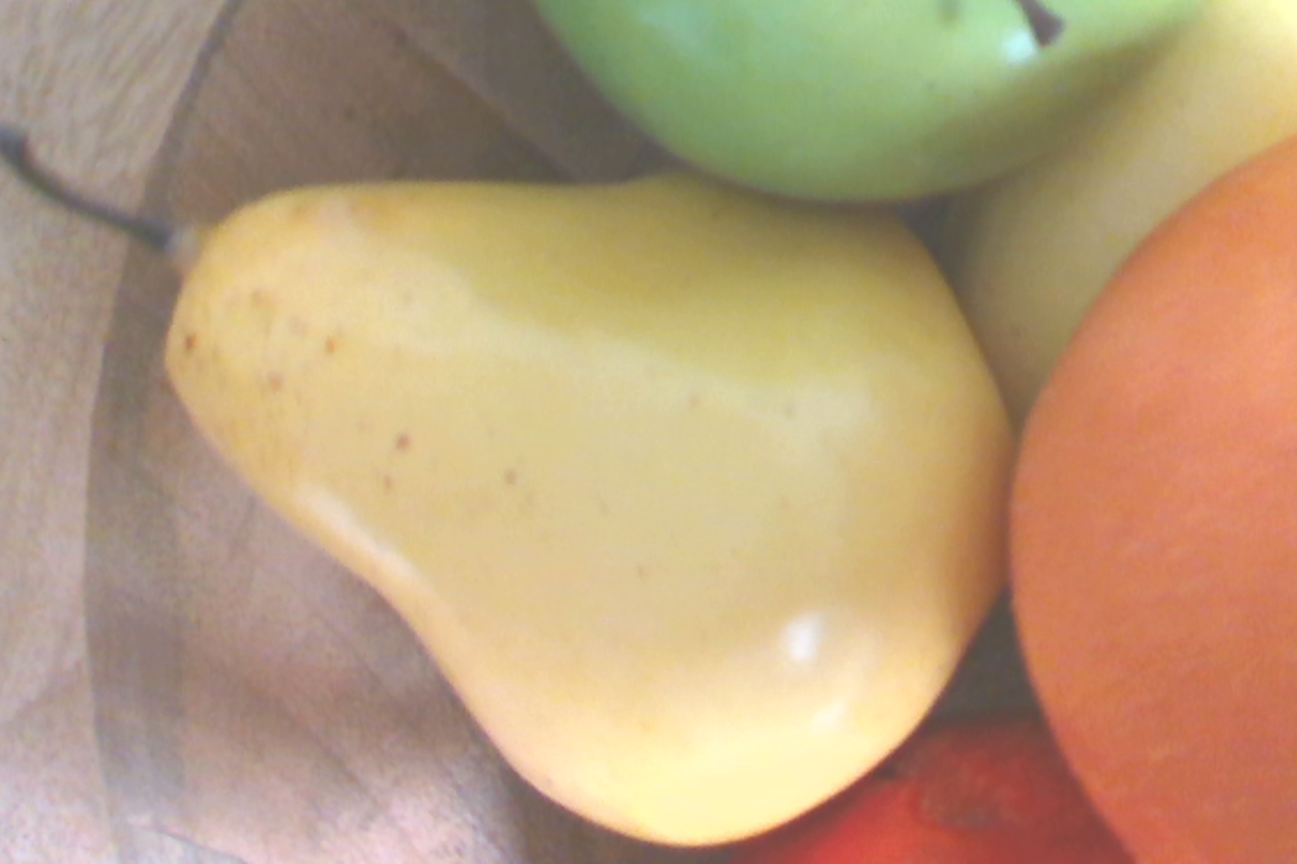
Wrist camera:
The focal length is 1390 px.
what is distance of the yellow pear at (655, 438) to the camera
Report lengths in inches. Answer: 5.0 in
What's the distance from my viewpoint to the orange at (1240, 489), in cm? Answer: 10.4 cm
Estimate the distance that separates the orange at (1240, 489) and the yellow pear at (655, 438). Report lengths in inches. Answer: 2.0 in
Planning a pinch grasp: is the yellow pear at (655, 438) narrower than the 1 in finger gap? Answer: no
